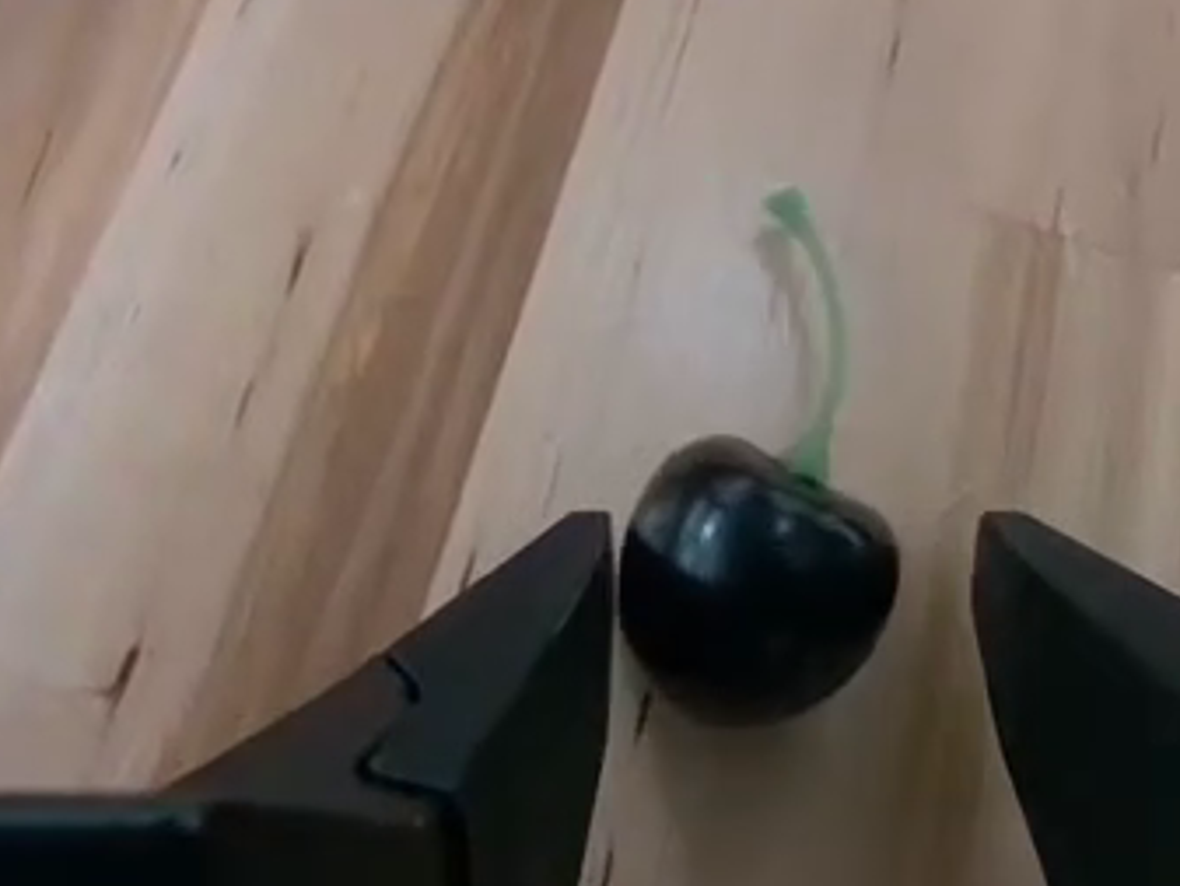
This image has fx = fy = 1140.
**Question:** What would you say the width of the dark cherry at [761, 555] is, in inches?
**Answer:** 1.0 inches.

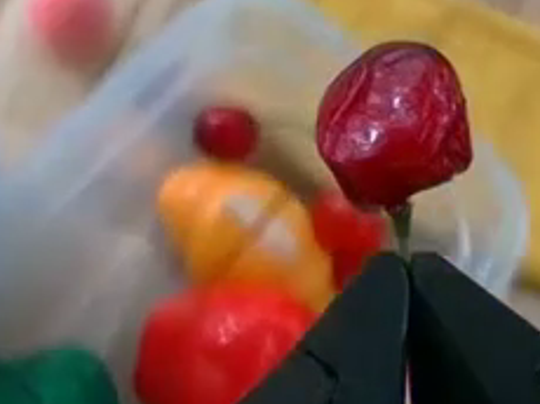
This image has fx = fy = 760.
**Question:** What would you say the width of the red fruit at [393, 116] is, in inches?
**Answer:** 0.8 inches.

